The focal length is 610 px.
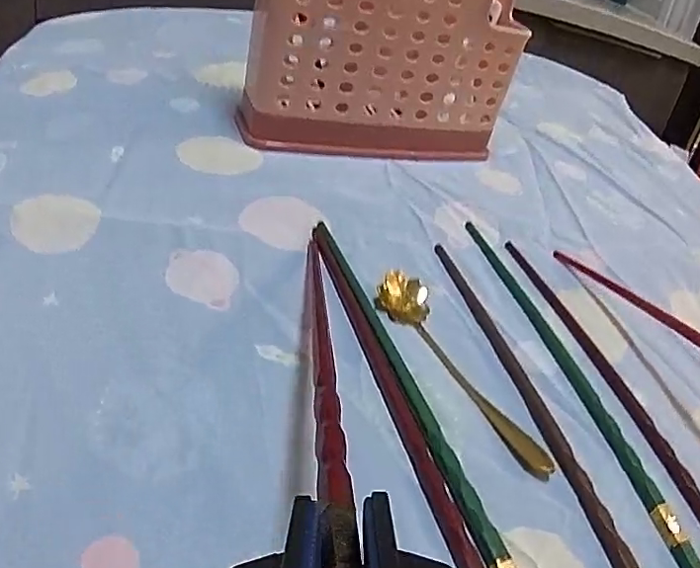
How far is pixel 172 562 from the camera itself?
0.172 metres

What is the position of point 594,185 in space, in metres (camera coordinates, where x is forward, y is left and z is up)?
(0.463, -0.197, 0.084)

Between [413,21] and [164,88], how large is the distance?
19.9 centimetres

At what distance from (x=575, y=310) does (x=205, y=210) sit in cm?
20.9

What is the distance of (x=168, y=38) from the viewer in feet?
1.734

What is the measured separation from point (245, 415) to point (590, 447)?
0.149m

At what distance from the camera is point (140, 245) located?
0.288 metres

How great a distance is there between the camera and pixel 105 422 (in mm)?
207

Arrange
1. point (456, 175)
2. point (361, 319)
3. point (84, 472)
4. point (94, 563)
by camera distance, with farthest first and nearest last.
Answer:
1. point (456, 175)
2. point (361, 319)
3. point (84, 472)
4. point (94, 563)

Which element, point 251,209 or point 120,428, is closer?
point 120,428

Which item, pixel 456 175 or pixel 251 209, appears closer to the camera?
pixel 251 209

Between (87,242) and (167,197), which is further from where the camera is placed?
(167,197)

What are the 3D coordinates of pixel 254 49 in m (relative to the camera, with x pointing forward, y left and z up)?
(0.377, 0.061, 0.155)

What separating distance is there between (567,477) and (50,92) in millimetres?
429

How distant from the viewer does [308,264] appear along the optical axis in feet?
0.993

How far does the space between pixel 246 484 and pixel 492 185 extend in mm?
290

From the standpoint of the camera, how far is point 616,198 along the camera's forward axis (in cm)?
45.5

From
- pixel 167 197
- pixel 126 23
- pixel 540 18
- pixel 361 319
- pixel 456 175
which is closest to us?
pixel 361 319

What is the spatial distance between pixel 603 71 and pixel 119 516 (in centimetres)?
116.3

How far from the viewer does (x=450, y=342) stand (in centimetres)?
27.9

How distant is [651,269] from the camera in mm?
381

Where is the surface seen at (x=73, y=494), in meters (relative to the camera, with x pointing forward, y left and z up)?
(0.182, 0.094, -0.069)

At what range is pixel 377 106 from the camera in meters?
0.391
